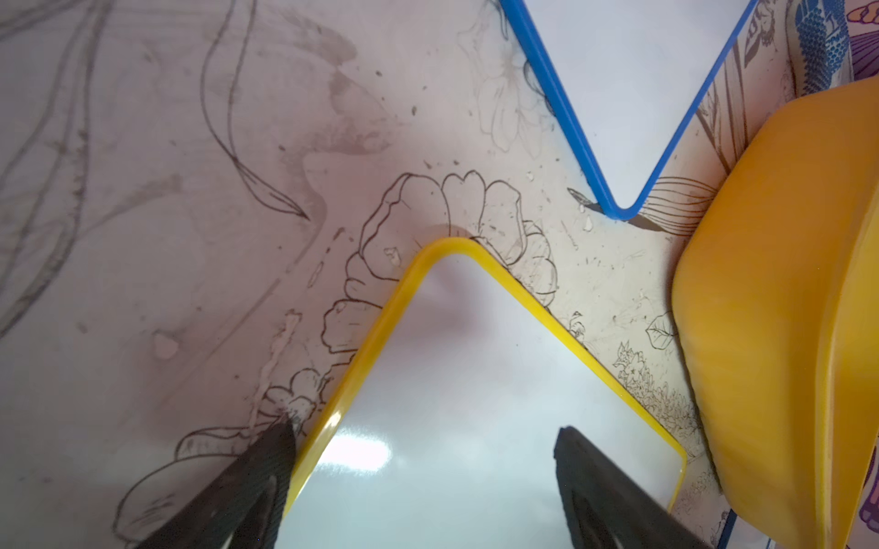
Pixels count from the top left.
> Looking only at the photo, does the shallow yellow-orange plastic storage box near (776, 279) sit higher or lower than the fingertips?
Higher.
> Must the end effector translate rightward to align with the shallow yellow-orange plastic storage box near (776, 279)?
Yes.
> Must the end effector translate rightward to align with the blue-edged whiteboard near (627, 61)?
Yes.
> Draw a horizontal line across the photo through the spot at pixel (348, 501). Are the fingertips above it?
Yes.
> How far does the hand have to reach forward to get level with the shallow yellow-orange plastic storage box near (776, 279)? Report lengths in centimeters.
6.8 centimeters.
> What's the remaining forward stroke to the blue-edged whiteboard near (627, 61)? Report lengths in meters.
0.107 meters.
